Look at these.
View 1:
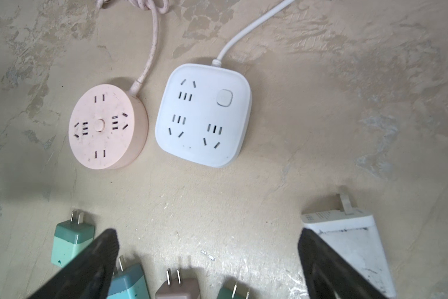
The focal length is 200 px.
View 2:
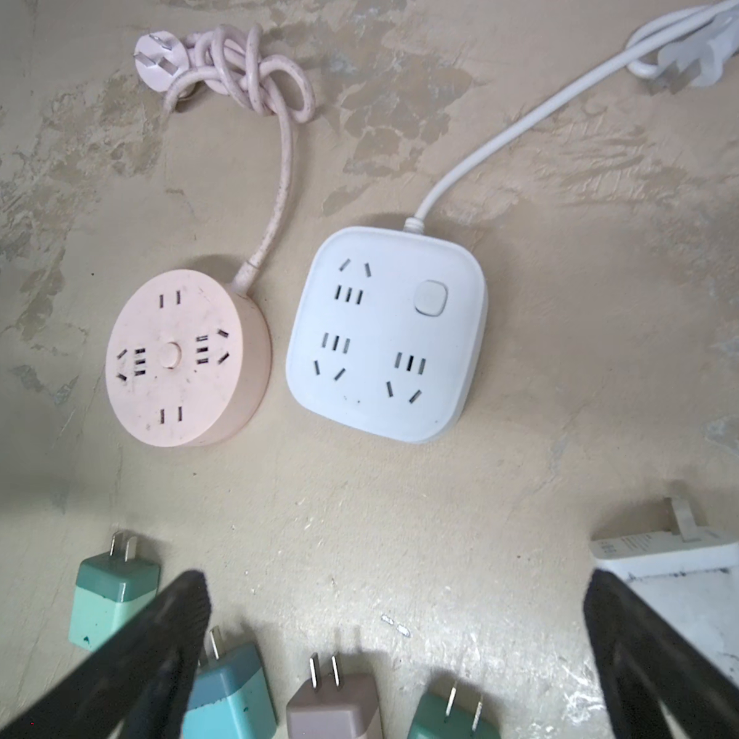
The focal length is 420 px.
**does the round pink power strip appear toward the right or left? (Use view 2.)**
Left

